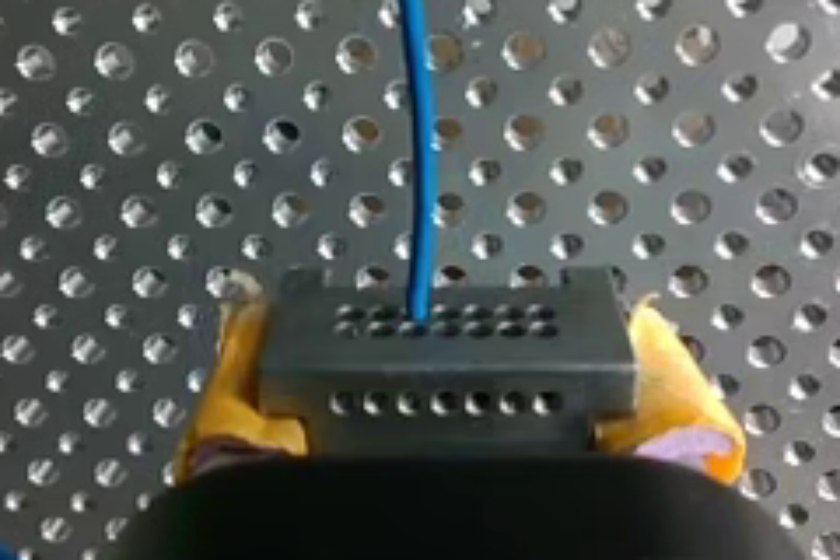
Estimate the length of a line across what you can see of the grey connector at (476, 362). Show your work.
Real size ~ 4.3 cm
Edge pixels: (260, 362), (631, 362)
Size in pixels = 631 - 260 = 371 px
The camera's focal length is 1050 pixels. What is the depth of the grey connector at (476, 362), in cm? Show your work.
Distance = focal length * real size / size in pixels = 1050 * 4.3 / 371 = 12.2 cm
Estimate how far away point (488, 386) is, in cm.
12.2
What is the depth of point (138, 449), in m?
0.301
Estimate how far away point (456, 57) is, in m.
0.252
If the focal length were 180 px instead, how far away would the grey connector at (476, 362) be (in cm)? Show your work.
Distance = focal length * real size / size in pixels = 180 * 4.3 / 371 = 2.1 cm
